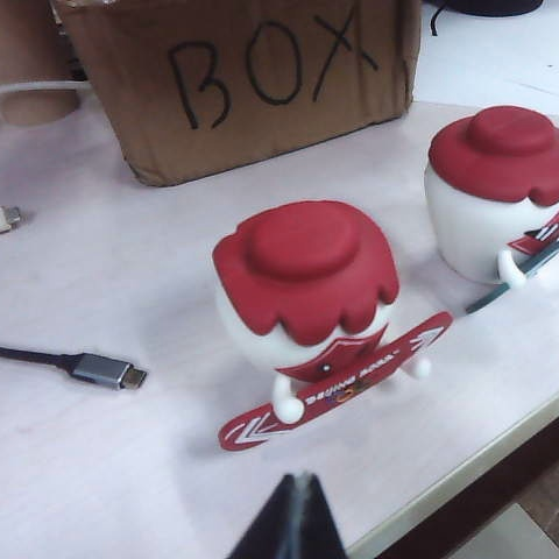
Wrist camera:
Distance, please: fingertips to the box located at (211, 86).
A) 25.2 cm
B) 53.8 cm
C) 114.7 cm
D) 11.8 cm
A
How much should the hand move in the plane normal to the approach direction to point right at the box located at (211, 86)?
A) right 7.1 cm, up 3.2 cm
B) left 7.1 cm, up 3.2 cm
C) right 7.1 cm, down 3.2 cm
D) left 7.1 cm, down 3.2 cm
B
